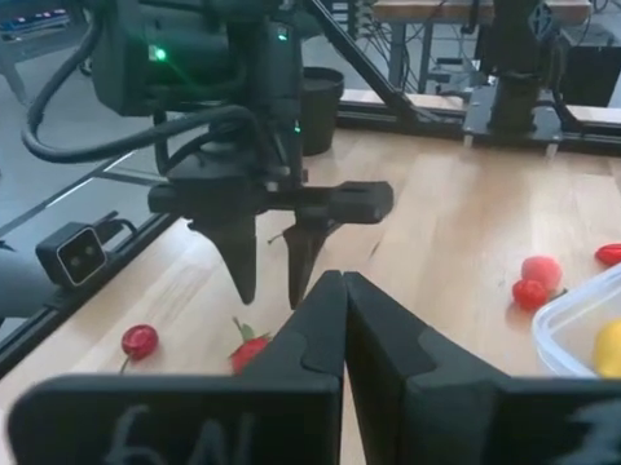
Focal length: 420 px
The surface at (370, 160) and the surface at (146, 76) sit about 402 mm from each other.
Between the surface at (370, 160) and the surface at (338, 123), the one that lies farther from the camera is the surface at (338, 123).
Looking at the surface at (541, 341) and the surface at (4, 182), what sits nearer the lens is the surface at (541, 341).
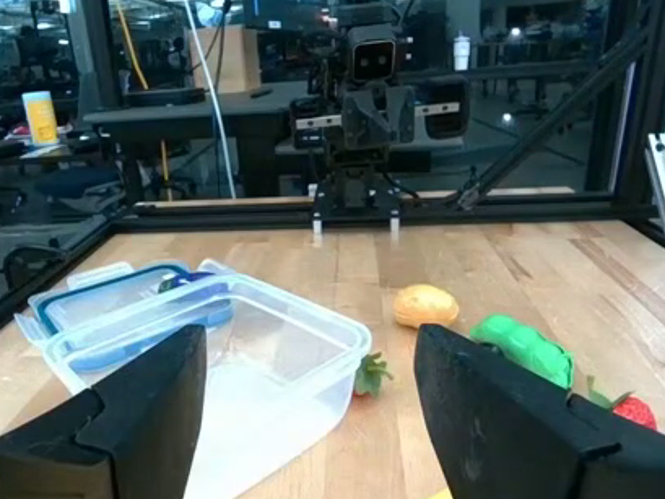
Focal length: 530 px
The surface at (259, 195) and the surface at (405, 166) sit about 302 mm from each other.
Between the surface at (348, 377) and the surface at (288, 173), the one that lies farther from the camera is the surface at (288, 173).
Looking at the surface at (259, 195) and the surface at (192, 260), what sits nearer the lens is the surface at (192, 260).
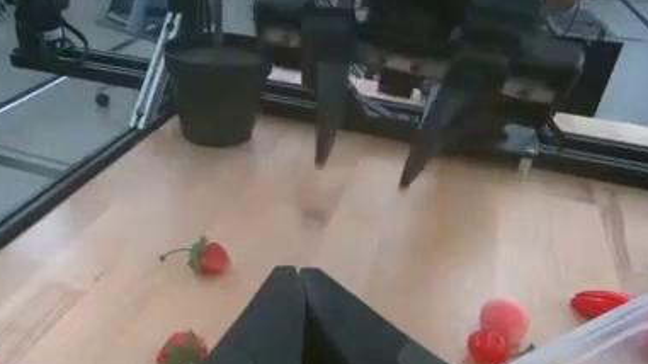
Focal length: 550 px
The surface at (625, 92) and the surface at (104, 155) sit about 3583 mm from each other.
Between the surface at (104, 155) and the surface at (499, 29), the one that lies farther from the camera is the surface at (104, 155).
Looking at the surface at (16, 194) and the surface at (136, 228), what sits nearer the lens is the surface at (136, 228).
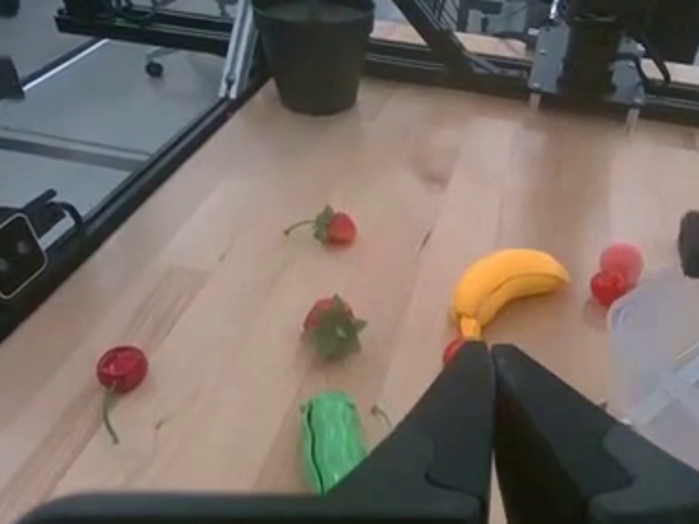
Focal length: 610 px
The surface at (147, 29) and the surface at (4, 242) sit about 472 mm from each other.
Between the surface at (297, 356) and the surface at (608, 139), the one that lies farther from the camera is the surface at (608, 139).
Looking at the surface at (207, 436) and the surface at (201, 150), what sits nearer the lens is the surface at (207, 436).
